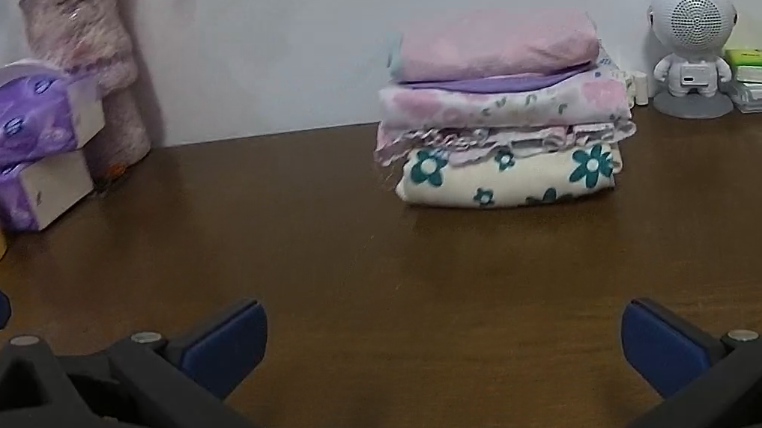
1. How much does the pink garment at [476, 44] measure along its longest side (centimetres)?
13.6
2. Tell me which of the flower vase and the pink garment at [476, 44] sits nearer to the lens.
pink garment
